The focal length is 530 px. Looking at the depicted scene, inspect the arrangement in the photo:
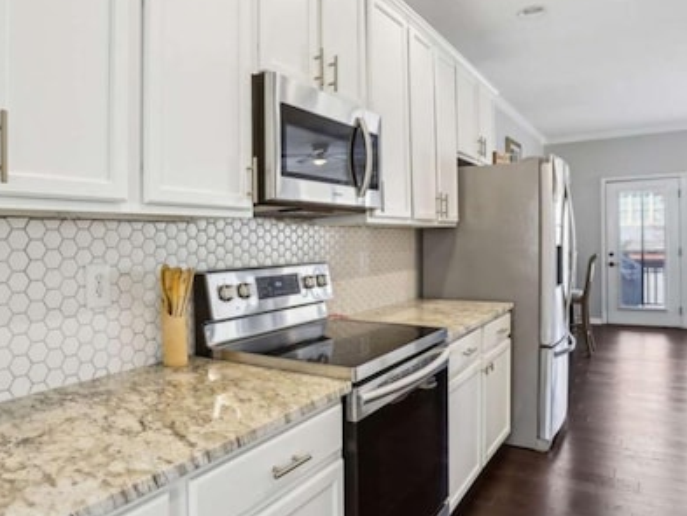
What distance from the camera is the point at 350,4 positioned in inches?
84.3

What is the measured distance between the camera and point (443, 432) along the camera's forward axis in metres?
2.12

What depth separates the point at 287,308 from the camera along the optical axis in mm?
2142

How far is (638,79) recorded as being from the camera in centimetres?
479

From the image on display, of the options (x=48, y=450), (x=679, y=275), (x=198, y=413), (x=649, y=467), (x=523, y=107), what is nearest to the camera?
(x=48, y=450)

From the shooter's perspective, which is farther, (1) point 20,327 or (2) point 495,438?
(2) point 495,438

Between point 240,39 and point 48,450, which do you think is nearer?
point 48,450

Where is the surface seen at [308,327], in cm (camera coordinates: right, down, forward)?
(-15, 29, 220)

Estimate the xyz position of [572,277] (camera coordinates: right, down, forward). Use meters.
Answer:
(1.53, 0.12, 3.62)

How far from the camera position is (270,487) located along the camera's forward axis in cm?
121

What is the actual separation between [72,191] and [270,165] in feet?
2.12

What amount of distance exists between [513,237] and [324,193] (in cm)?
178

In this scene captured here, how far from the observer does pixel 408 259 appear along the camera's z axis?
11.3ft

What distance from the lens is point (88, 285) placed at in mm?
1504

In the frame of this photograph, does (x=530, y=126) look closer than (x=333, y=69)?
No

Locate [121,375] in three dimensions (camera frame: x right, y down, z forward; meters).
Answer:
(-0.66, 0.35, 1.56)

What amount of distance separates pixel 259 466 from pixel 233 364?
1.86ft

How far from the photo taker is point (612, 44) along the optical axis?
12.6 feet

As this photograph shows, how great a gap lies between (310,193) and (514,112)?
487 cm

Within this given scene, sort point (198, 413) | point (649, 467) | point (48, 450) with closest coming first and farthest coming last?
1. point (48, 450)
2. point (198, 413)
3. point (649, 467)

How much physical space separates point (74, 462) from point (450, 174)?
2654 millimetres

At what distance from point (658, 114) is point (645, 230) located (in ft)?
5.51

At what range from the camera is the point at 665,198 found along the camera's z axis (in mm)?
7132
